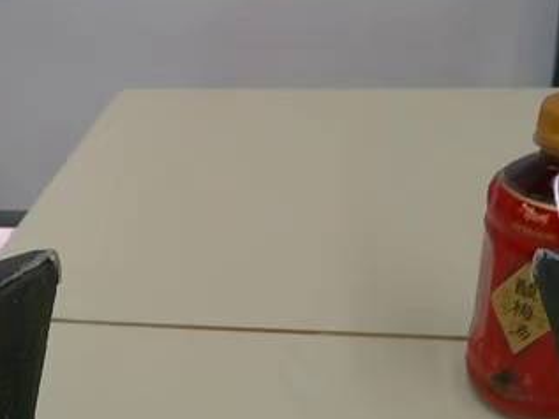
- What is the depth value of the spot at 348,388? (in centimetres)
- 36.3 cm.
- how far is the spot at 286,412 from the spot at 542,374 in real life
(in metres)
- 0.122 m.
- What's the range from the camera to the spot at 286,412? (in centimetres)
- 35.0 cm.
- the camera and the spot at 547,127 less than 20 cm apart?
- No.
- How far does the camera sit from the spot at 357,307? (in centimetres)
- 41.9 cm.
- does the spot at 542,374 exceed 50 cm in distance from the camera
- No.
